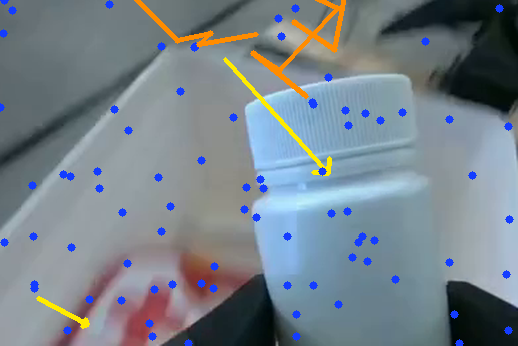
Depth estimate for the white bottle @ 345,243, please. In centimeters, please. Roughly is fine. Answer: 8 cm
